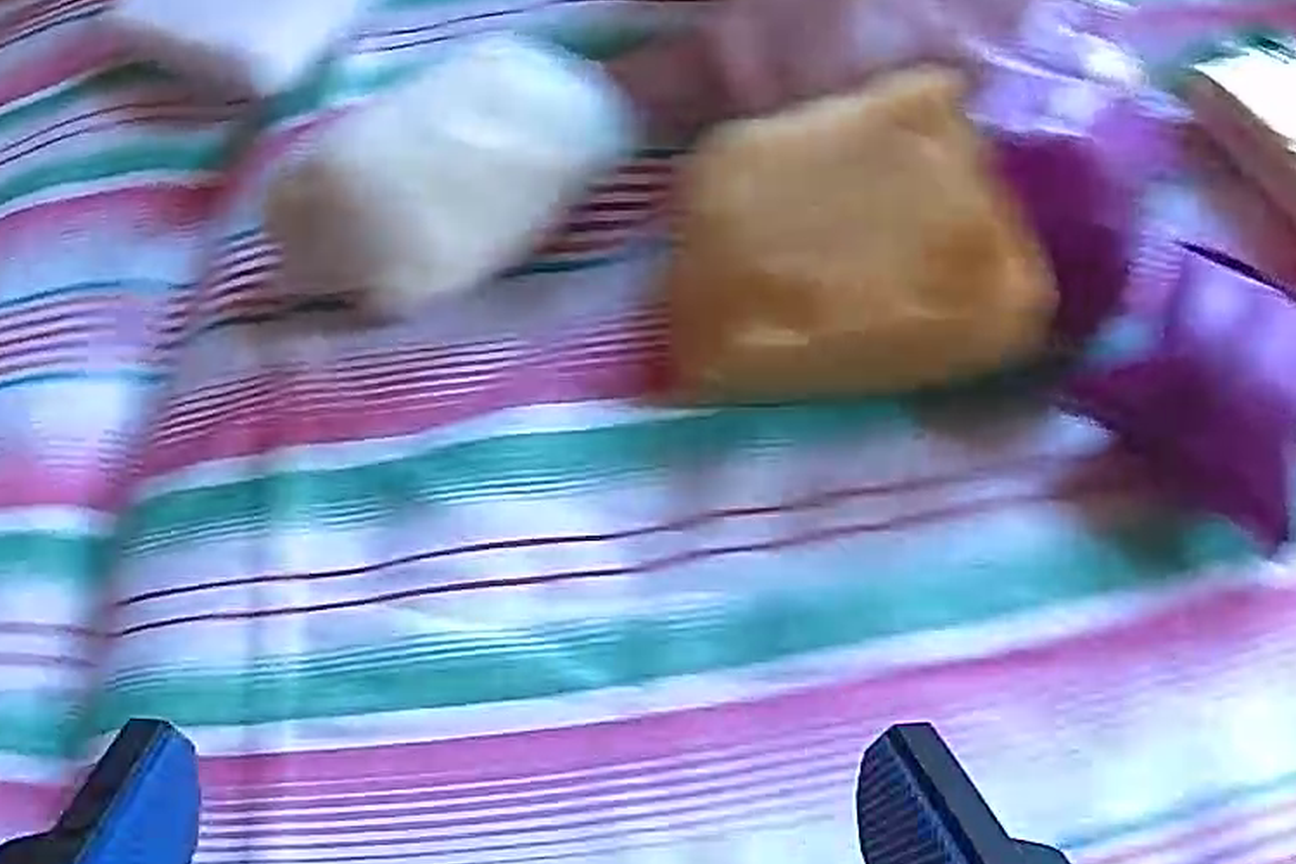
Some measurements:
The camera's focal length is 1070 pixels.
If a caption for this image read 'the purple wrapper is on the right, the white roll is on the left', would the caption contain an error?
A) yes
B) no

B)

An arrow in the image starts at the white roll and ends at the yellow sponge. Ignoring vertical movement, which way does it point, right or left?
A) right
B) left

A)

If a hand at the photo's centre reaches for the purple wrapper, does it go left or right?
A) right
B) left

A)

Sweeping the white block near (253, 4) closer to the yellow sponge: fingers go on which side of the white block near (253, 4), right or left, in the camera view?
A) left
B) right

A)

